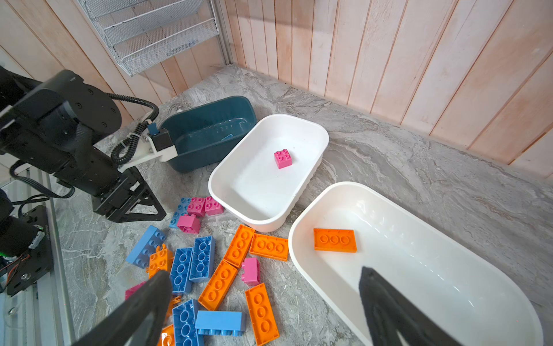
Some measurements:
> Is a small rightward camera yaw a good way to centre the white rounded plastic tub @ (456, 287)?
yes
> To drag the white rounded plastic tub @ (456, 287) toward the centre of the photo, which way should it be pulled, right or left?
left
